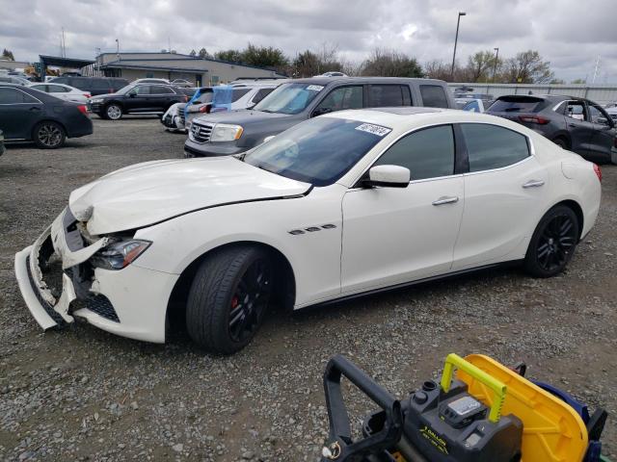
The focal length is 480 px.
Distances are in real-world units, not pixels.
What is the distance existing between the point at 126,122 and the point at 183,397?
61.3 feet

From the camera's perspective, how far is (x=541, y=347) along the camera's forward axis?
10.8 ft

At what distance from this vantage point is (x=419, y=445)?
1.65 metres

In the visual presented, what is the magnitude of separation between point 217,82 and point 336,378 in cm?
5334

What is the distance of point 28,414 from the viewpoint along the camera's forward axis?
243 cm

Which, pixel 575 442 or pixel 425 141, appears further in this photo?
pixel 425 141

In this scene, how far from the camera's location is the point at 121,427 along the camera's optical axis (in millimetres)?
2377

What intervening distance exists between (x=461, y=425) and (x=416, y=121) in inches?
98.1

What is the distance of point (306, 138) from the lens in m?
3.88

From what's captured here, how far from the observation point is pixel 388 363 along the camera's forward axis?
9.88 feet

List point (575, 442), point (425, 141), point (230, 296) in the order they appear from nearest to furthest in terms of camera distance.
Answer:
point (575, 442) → point (230, 296) → point (425, 141)

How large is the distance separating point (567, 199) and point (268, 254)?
2819 mm

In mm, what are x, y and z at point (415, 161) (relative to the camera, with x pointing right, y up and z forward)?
(776, 509, 3521)

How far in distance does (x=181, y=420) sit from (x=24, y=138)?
1039 centimetres

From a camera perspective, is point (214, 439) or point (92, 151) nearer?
point (214, 439)

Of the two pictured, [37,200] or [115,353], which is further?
[37,200]

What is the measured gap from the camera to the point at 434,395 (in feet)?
5.60

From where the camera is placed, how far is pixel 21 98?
10344 mm

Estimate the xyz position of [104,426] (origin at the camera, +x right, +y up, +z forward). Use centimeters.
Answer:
(-100, -96, 238)

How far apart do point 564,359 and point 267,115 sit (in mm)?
5579

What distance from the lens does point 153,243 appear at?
103 inches

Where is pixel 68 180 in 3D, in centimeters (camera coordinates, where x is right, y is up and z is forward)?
(-395, 83, 797)

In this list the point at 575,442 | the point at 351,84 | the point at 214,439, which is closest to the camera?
the point at 575,442
